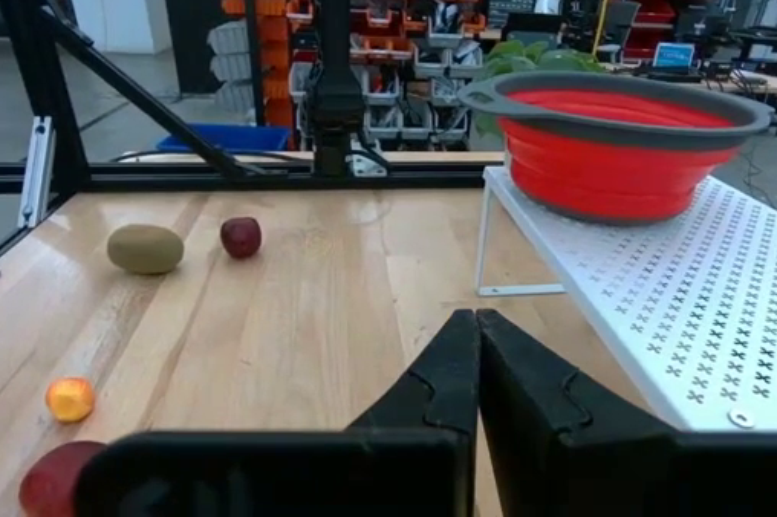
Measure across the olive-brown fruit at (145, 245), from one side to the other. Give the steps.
True size ≈ 5.1 cm
Edge pixels: (145, 225), (145, 274)
Size in pixels = 274 - 225 = 49 px
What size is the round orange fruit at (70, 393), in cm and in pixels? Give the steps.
True size ≈ 2.9 cm
Edge pixels: (70, 378), (70, 421)
Size in pixels = 421 - 378 = 43 px
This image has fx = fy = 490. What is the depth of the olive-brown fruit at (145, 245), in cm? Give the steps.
Distance from the camera = focal length * true size / size in pixels = 490 * 5.1 / 49 = 51.0 cm
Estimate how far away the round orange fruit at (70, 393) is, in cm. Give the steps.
Distance from the camera = focal length * true size / size in pixels = 490 * 2.9 / 43 = 33.0 cm
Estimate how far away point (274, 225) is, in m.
0.637
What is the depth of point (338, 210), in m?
0.691
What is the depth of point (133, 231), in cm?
50.5
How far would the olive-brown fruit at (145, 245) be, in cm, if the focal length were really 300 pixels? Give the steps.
Distance from the camera = focal length * true size / size in pixels = 300 * 5.1 / 49 = 31.2 cm
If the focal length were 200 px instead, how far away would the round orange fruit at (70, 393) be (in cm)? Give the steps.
Distance from the camera = focal length * true size / size in pixels = 200 * 2.9 / 43 = 13.5 cm
